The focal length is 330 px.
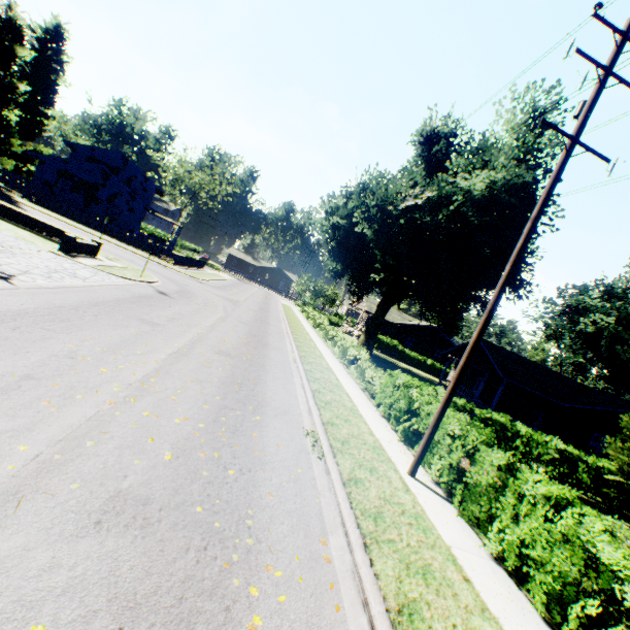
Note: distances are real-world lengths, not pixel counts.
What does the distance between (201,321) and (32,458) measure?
11359mm

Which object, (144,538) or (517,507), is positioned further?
(517,507)

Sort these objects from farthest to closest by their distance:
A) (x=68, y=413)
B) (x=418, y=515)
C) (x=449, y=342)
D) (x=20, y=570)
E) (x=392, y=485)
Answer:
(x=449, y=342), (x=392, y=485), (x=418, y=515), (x=68, y=413), (x=20, y=570)

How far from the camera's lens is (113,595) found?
2.93 metres

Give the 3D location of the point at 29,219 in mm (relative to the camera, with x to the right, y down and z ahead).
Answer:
(-15553, -5215, 17765)

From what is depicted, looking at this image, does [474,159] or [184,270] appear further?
[184,270]

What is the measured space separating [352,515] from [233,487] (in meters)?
2.06

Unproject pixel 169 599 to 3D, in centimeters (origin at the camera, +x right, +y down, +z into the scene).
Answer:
(-138, 269, 311)

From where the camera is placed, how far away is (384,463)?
8276 millimetres

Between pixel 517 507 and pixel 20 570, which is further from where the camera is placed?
pixel 517 507

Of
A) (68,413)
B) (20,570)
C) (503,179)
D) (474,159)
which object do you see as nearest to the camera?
(20,570)

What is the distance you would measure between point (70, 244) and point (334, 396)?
14.6 m

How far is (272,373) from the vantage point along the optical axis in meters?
12.0

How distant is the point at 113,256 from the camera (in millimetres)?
22522

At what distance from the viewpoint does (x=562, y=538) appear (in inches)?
210

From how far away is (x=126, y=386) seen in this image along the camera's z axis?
6498 mm

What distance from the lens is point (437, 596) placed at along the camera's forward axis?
4596mm

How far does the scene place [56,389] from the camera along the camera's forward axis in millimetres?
5394

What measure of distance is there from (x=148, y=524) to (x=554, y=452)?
16388 mm

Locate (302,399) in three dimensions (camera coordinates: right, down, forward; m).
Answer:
(-0.41, 2.74, 10.70)

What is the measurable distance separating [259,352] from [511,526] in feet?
34.2

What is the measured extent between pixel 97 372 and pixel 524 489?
8.50 meters

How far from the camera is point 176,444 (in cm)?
543
